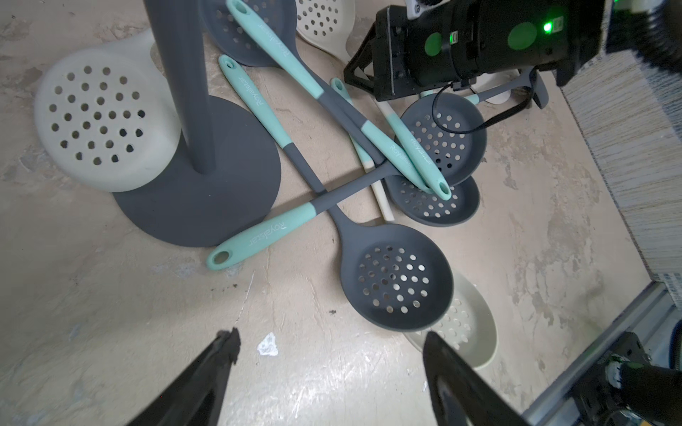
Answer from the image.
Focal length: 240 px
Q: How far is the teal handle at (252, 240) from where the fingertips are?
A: 5.1 inches.
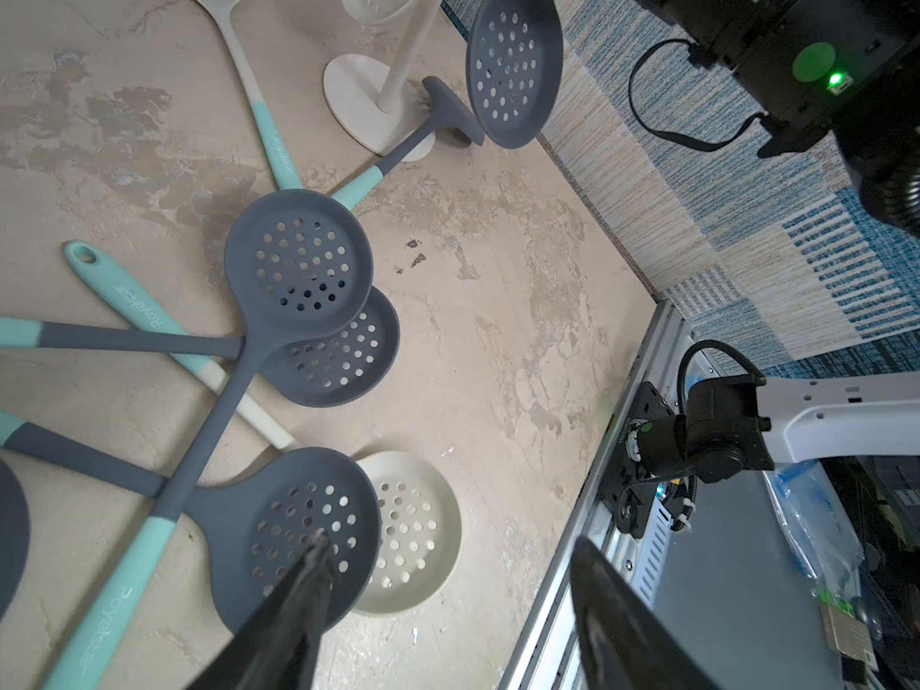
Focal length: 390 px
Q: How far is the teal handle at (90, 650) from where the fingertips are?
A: 8.9 inches.
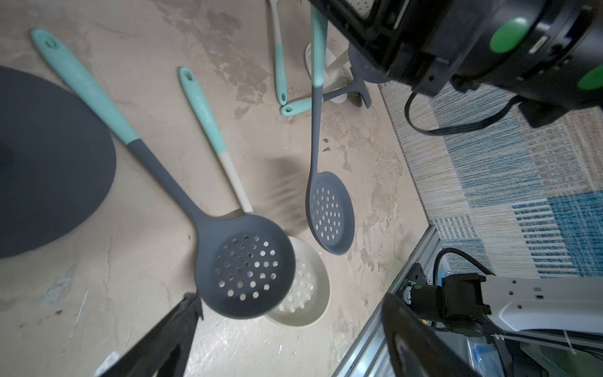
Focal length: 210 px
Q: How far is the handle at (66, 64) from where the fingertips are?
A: 10.1 inches.
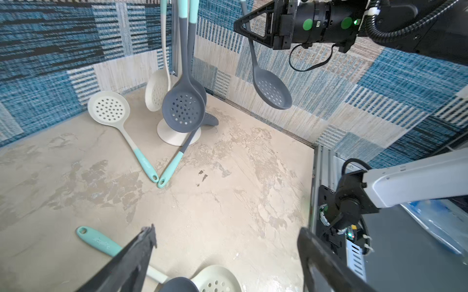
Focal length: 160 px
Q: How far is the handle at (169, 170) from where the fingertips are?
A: 13.9 inches.
